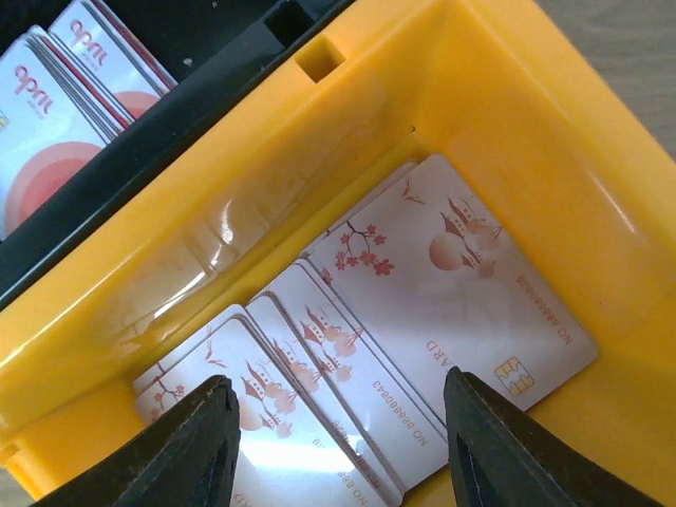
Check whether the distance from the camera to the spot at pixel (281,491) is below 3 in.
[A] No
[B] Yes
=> [A]
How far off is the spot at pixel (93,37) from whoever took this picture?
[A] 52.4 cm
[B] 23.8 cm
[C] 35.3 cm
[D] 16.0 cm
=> [D]
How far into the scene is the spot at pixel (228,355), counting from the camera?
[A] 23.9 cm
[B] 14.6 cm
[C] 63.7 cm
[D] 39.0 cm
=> [B]
